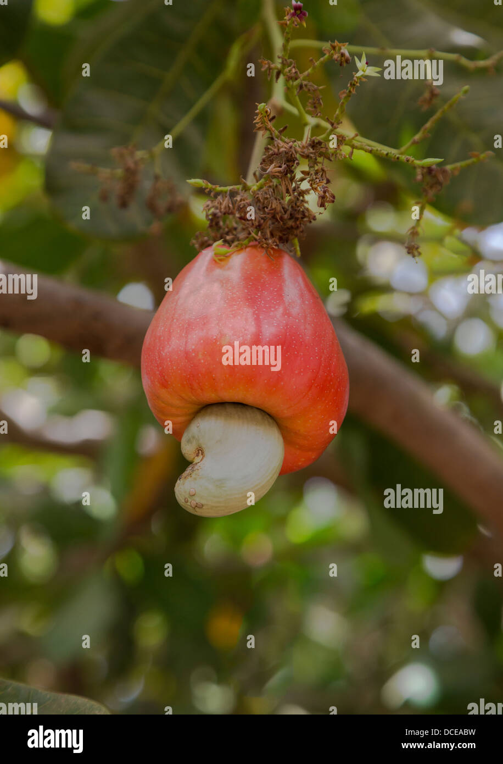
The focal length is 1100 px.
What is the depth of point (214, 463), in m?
0.32
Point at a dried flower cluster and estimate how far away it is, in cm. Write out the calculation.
Location: (277, 168)
Edge pixels: (252, 241), (305, 12)
Size in the image = sqrt((305 - 252)**2 + (241 - 12)**2) = 235 px
Real size ~ 7.1 cm
Distance from the camera = focal length * real size / size in the image = 1100 * 7.1 / 235 = 33.2 cm
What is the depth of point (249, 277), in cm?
33.3
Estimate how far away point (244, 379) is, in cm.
31.6
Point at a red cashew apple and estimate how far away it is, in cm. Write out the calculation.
Location: (244, 374)
Edge pixels: (240, 509), (246, 248)
Size in the image = sqrt((246 - 240)**2 + (509 - 248)**2) = 261 px
Real size ~ 7.7 cm
Distance from the camera = focal length * real size / size in the image = 1100 * 7.7 / 261 = 32.5 cm
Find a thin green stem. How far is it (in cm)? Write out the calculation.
Location: (434, 120)
Edge pixels: (398, 153), (468, 86)
Size in the image = sqrt((468 - 398)**2 + (153 - 86)**2) = 97 px
Real size ~ 3.0 cm
Distance from the camera = focal length * real size / size in the image = 1100 * 3.0 / 97 = 34.0 cm
